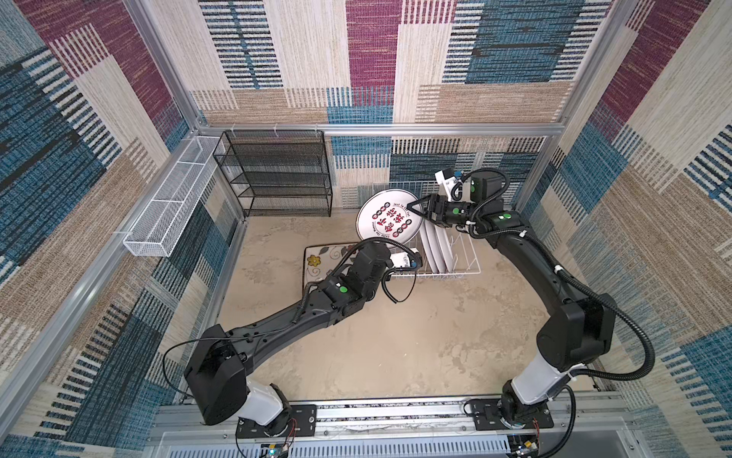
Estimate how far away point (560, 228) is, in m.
1.005
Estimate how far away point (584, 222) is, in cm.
89.1
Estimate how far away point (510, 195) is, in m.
1.228
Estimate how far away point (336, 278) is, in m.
0.591
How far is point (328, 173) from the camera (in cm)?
107.1
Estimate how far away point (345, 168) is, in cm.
111.7
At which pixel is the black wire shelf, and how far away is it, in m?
(277, 173), 1.121 m
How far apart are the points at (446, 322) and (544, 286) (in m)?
0.459
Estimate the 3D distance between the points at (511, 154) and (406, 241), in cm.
62.8
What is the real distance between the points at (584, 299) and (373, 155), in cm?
80.4
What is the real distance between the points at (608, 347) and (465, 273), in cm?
52.8
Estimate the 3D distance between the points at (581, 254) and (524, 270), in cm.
51.4
